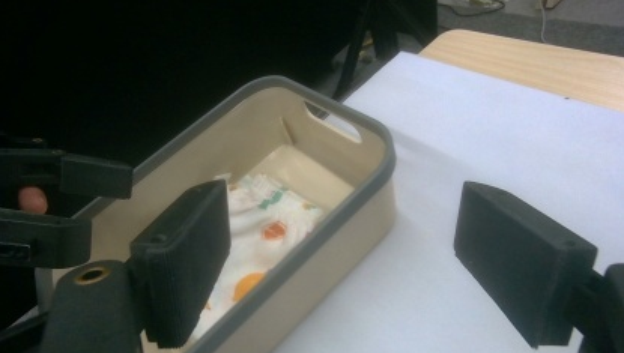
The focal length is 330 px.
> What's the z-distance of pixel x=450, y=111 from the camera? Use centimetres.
Depth: 34.1 centimetres.
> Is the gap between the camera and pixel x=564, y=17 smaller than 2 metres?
Yes.
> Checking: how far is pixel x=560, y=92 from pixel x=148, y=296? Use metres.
I'd say 0.410 metres.
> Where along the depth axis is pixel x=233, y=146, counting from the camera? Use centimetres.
I'd say 35.6 centimetres.
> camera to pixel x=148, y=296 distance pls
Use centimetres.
The depth is 6.2 centimetres.
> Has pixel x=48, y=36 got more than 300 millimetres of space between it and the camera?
Yes.
